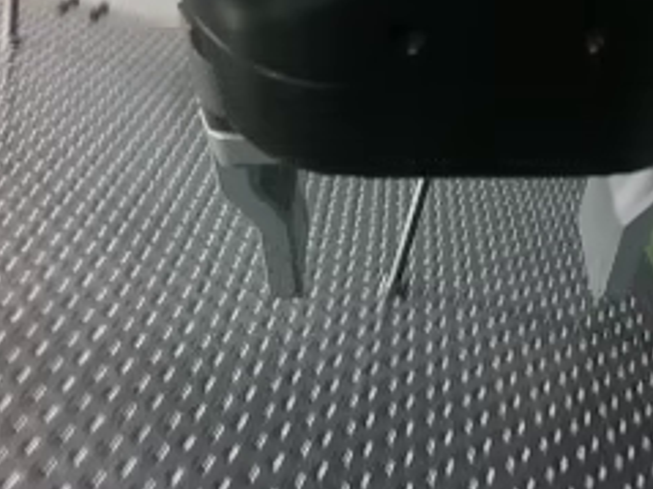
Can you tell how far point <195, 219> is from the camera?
Looks like 0.538 meters.
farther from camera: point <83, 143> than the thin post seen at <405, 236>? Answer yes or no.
Yes.
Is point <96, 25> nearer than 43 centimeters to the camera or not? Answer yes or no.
No.
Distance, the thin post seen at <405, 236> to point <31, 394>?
Around 0.227 meters.
